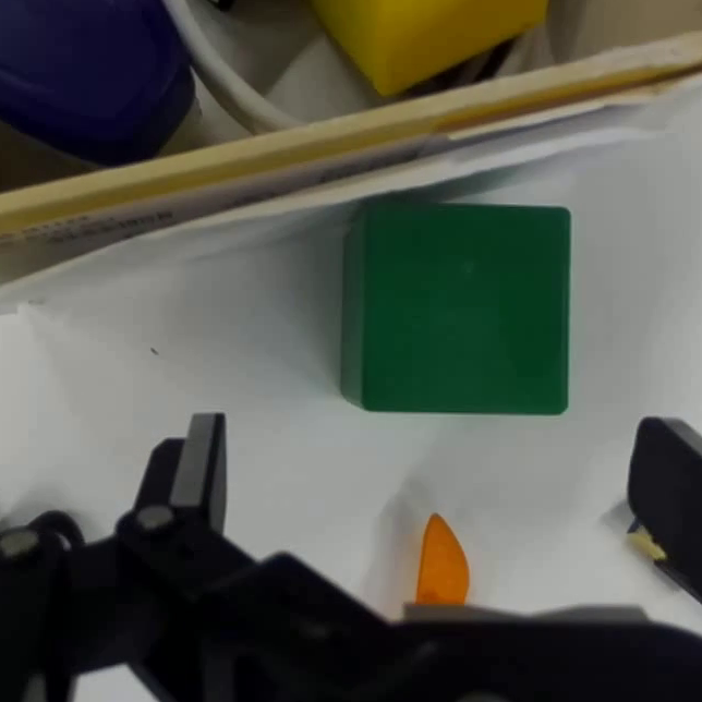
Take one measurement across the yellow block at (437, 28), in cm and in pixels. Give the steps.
Actual span ~ 5.5 cm
Opposite edges: (324, 28), (531, 28)
Apparent span = 531 - 324 = 207 px
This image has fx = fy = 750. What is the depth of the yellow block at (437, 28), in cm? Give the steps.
Distance from the camera = focal length * actual span / apparent span = 750 * 5.5 / 207 = 19.9 cm
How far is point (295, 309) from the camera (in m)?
0.223
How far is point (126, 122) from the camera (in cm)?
16.0
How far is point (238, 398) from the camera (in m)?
0.223
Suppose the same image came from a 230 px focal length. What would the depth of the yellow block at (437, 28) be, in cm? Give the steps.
Distance from the camera = focal length * actual span / apparent span = 230 * 5.5 / 207 = 6.1 cm
